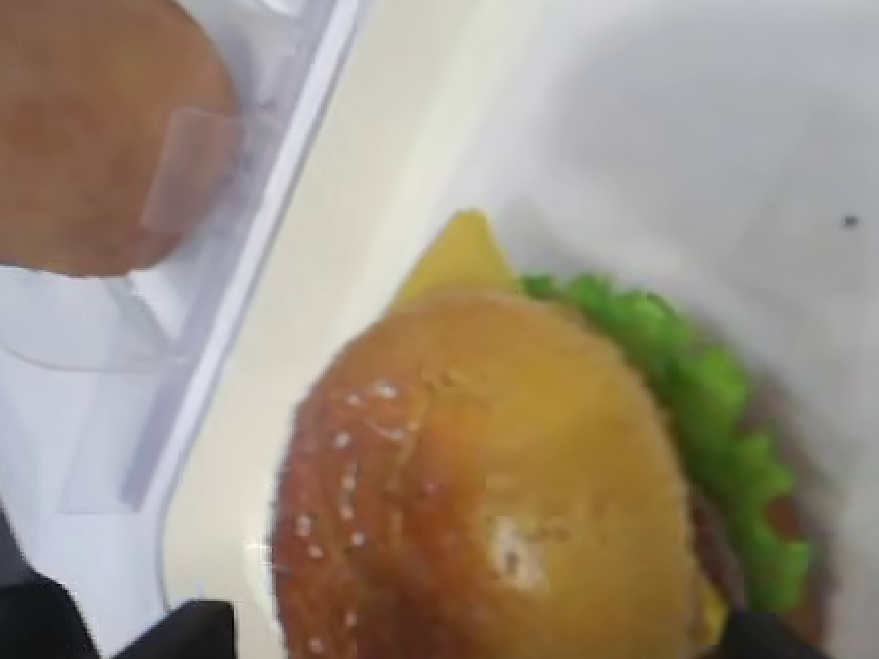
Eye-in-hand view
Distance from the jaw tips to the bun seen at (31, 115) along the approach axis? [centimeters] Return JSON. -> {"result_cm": 18}
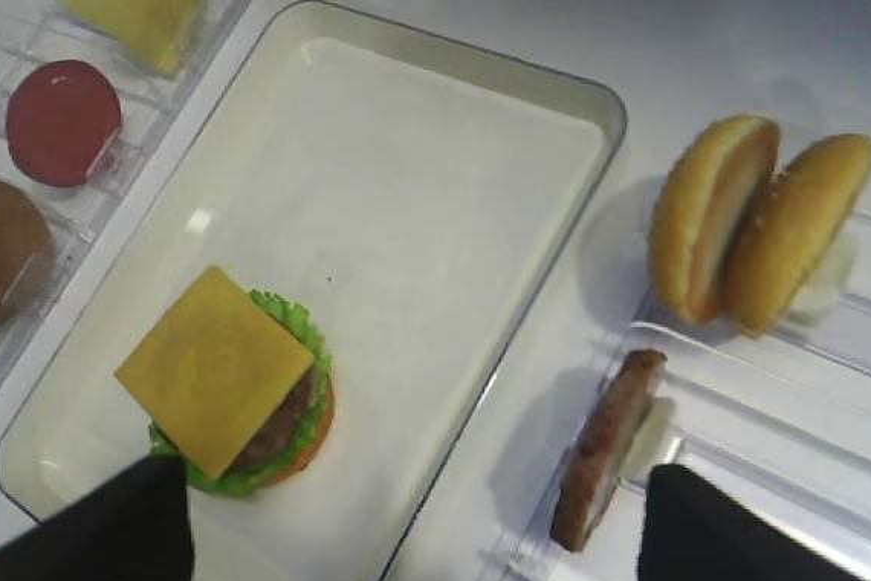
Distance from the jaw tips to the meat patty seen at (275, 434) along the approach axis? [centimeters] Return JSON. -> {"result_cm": 24}
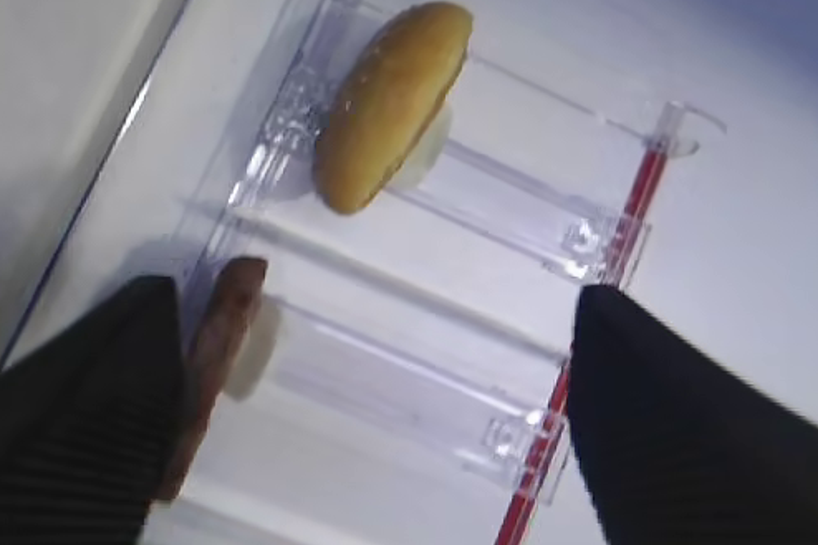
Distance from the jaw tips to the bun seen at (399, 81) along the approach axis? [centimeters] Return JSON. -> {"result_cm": 17}
